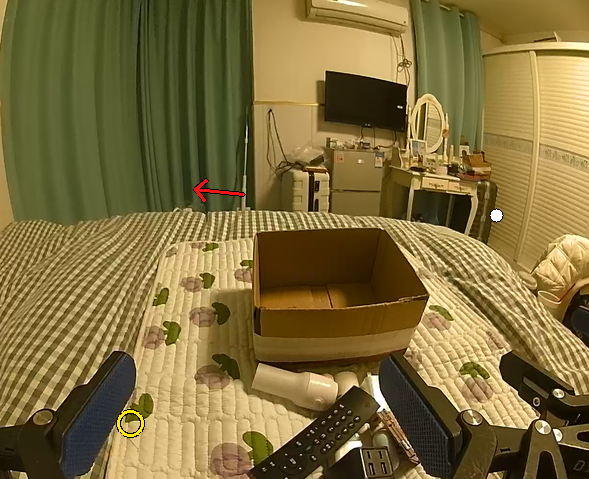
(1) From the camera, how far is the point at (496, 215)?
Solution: approx. 231.6 centimeters
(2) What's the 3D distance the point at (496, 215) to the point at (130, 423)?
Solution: approx. 298.4 centimeters
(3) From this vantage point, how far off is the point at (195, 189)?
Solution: approx. 236.9 centimeters
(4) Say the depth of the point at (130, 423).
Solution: approx. 23.2 centimeters
